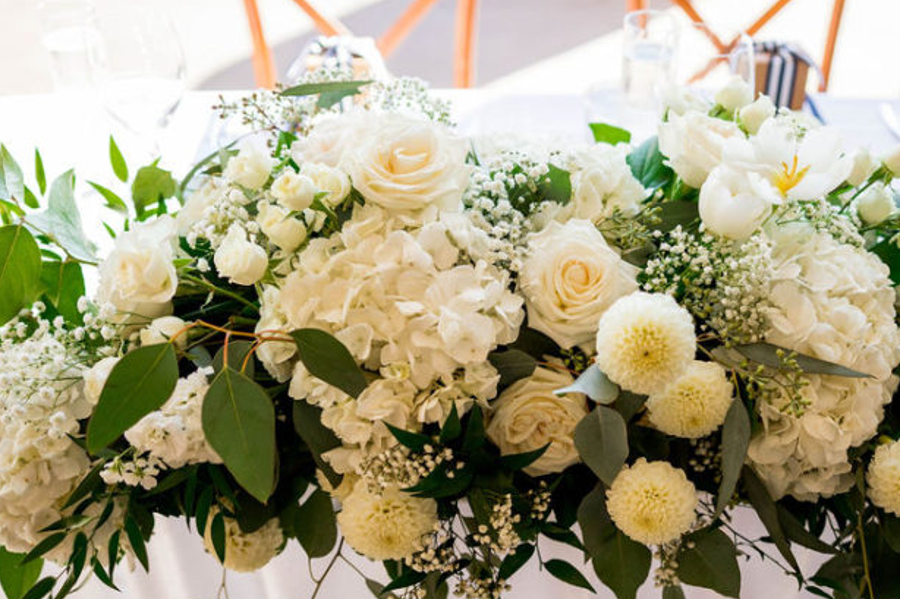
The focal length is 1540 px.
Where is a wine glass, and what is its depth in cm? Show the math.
Pixel: (138, 72)
Edge pixels: (128, 12), (153, 157)
Span in the image = √((153 − 128)² + (157 − 12)²) = 147 px
Physical span ≈ 16.0 cm
Depth = focal length × physical span ÷ span in the image = 1540 × 16.0 ÷ 147 = 167.6 cm
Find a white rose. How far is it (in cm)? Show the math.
Pixel: (572, 281)
Edge pixels: (563, 347), (581, 220)
Span in the image = √((581 − 563)² + (347 − 220)²) = 128 px
Physical span ≈ 9.3 cm
Depth = focal length × physical span ÷ span in the image = 1540 × 9.3 ÷ 128 = 111.9 cm
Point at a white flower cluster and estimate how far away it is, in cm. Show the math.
Pixel: (825, 328)
Edge pixels: (805, 220), (823, 495)
Span in the image = √((823 − 805)² + (495 − 220)²) = 276 px
Physical span ≈ 20.0 cm
Depth = focal length × physical span ÷ span in the image = 1540 × 20.0 ÷ 276 = 111.6 cm
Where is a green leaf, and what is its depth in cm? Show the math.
Pixel: (242, 431)
Edge pixels: (222, 371), (266, 501)
Span in the image = √((266 − 222)² + (501 − 371)²) = 137 px
Physical span ≈ 9.5 cm
Depth = focal length × physical span ÷ span in the image = 1540 × 9.5 ÷ 137 = 106.8 cm
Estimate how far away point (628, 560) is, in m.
1.133
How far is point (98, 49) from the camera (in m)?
1.683
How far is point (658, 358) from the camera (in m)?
1.045
